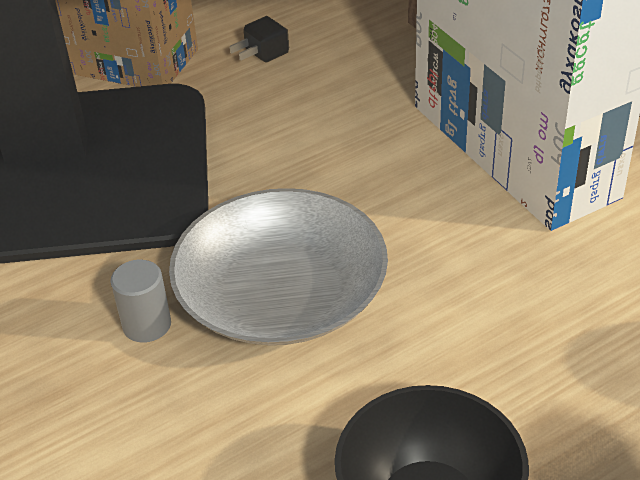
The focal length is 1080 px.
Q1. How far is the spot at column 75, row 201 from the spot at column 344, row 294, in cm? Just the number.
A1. 20

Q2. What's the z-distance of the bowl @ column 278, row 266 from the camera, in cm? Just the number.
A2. 66

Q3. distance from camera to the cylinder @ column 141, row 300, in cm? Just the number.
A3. 60

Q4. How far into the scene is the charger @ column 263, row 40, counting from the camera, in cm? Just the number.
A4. 82

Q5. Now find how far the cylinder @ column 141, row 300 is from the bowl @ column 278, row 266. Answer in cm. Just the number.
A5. 10

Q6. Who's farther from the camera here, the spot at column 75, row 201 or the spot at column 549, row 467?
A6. spot at column 75, row 201

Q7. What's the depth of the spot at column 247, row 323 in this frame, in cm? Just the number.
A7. 63

